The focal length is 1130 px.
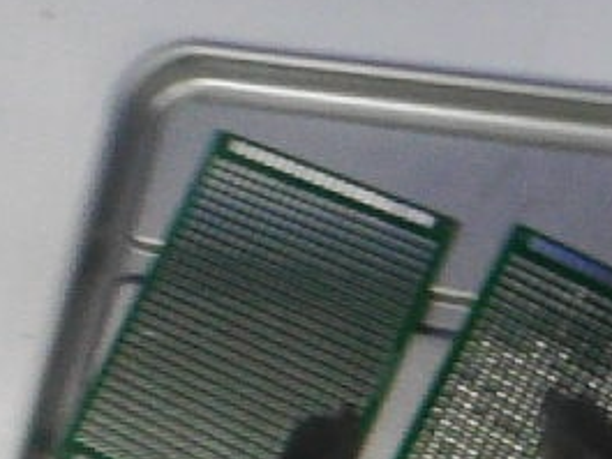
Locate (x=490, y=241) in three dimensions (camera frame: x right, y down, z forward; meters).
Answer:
(0.039, 0.003, 0.238)

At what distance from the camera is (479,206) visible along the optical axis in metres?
0.241

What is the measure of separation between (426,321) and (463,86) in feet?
0.171

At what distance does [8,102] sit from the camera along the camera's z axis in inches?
11.31

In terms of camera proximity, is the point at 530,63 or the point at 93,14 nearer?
the point at 530,63

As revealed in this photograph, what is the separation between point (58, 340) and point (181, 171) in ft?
0.149

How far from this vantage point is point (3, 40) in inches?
11.56

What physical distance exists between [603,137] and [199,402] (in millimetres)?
103

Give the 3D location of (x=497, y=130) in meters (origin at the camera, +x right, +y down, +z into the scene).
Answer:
(0.042, -0.022, 0.246)

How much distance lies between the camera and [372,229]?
24.6 centimetres

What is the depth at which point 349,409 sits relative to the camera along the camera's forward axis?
235 millimetres

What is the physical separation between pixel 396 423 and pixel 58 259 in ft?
0.294

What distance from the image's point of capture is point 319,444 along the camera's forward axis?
10.5 cm

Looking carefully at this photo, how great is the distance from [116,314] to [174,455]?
0.114ft

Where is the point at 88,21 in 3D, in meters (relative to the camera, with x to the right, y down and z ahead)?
(-0.053, -0.052, 0.288)

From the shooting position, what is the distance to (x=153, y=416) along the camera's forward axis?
24.7cm

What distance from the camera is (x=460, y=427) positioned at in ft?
0.748

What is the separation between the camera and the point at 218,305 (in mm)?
251

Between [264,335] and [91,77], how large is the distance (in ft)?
0.272
